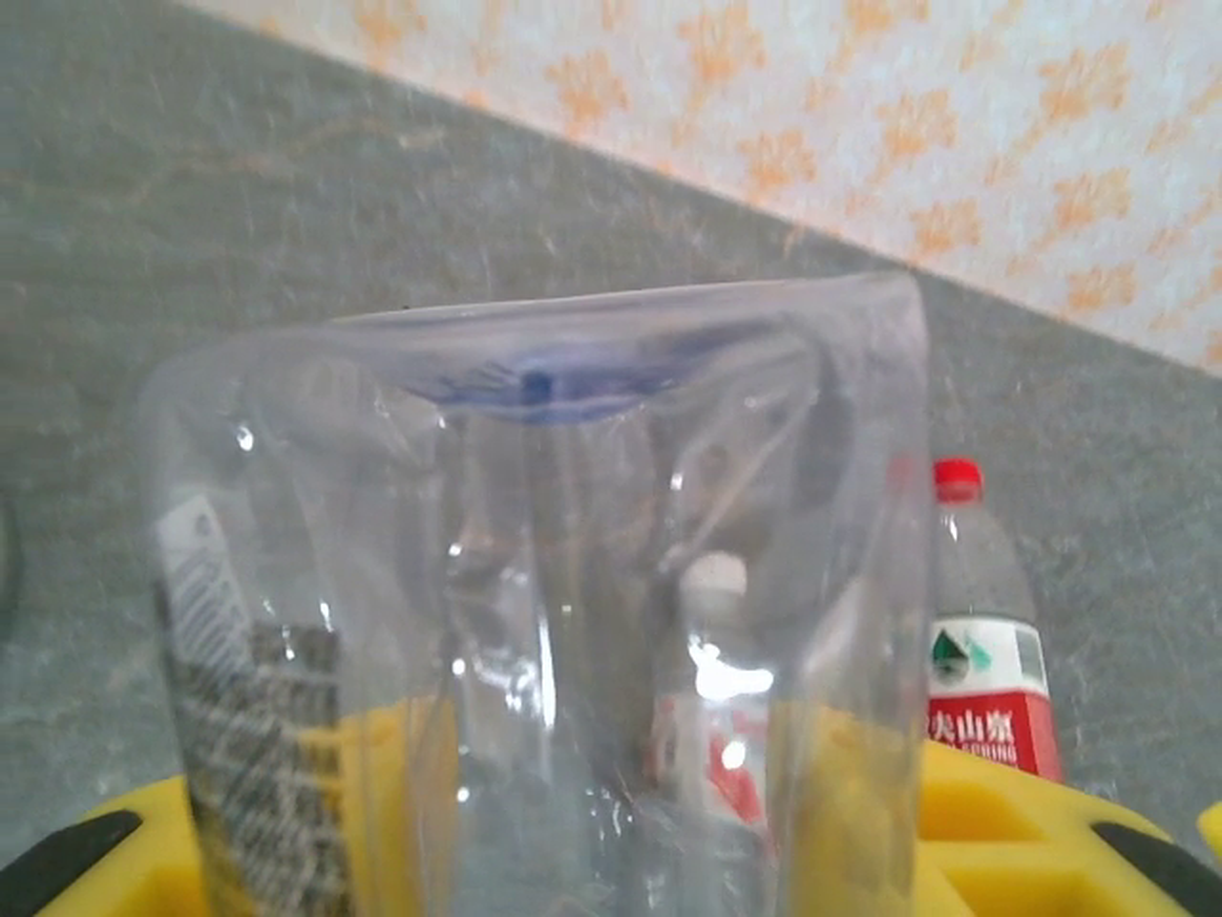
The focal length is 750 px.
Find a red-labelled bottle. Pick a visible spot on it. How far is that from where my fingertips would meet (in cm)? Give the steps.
Where the fingertips would meet: pixel (611, 738), depth ~ 9.4 cm
Red-labelled bottle: pixel (990, 707), depth ~ 36.3 cm
Ahead = object depth - fingertip depth = 36.3 - 9.4 = 26.9 cm
Right of the fingertips ~ 18.8 cm
Down from the fingertips ~ 8.6 cm
Total distance = sqrt(ahead**2 + right**2 + down**2) = sqrt(26.9**2 + 18.8**2 + 8.6**2) = 33.9 cm
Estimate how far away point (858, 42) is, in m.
0.457
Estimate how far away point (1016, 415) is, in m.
0.547
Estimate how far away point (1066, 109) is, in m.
0.473
